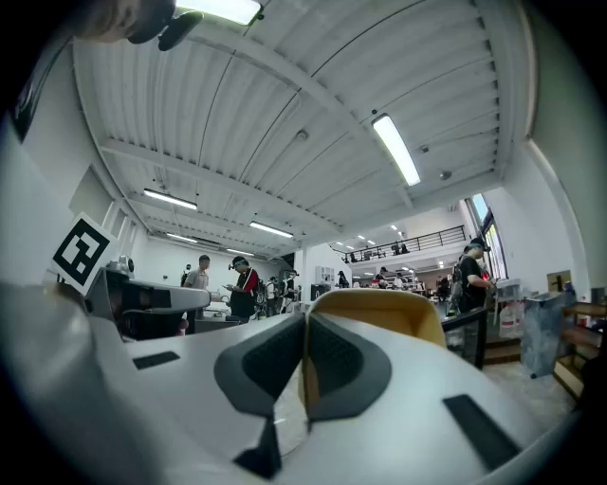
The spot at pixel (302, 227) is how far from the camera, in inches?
Close to 156.8 in.

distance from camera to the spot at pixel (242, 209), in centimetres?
Estimated at 309.9 cm.

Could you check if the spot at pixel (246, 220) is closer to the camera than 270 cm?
nope

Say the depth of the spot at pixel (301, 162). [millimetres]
About 1879 mm from the camera.

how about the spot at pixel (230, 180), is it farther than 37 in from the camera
yep

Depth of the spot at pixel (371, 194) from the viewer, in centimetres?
Roughly 247.5 cm.

